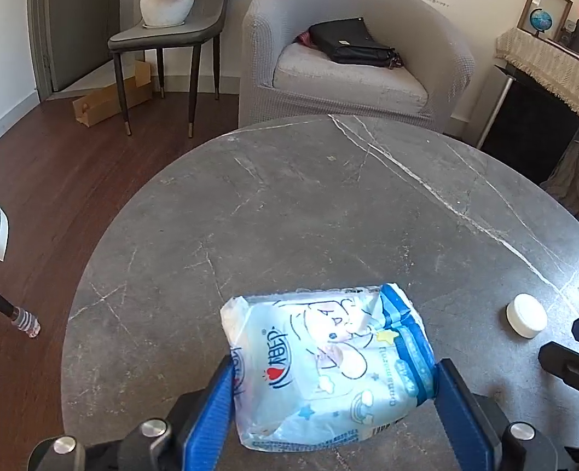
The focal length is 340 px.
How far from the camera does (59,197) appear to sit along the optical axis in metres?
0.991

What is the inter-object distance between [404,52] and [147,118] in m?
1.111

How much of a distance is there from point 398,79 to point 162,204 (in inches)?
39.14

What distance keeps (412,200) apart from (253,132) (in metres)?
0.156

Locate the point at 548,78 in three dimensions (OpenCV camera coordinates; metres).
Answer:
(0.926, -0.635, 0.880)

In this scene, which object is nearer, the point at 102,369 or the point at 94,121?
the point at 102,369

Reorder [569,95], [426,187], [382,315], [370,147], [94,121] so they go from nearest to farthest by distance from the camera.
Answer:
[382,315] < [426,187] < [370,147] < [569,95] < [94,121]

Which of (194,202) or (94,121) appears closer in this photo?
(194,202)

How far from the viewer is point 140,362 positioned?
0.147 m

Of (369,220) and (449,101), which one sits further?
(449,101)

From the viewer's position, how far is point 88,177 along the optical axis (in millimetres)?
1072

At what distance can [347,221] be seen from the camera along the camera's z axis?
0.230 meters

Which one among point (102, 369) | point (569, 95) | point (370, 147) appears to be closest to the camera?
point (102, 369)

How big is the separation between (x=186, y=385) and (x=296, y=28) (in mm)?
1302

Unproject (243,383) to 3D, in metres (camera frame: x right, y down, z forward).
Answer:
(-0.016, 0.047, 0.100)

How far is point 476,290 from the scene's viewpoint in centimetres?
19.7

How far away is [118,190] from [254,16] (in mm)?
684

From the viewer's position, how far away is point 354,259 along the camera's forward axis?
207 mm

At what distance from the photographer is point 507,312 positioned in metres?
0.183

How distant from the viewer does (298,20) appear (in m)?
1.096

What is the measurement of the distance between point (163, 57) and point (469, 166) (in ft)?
5.402

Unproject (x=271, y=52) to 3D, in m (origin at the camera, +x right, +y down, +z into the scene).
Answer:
(-0.067, -0.529, 0.870)

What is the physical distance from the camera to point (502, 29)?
113.2 cm
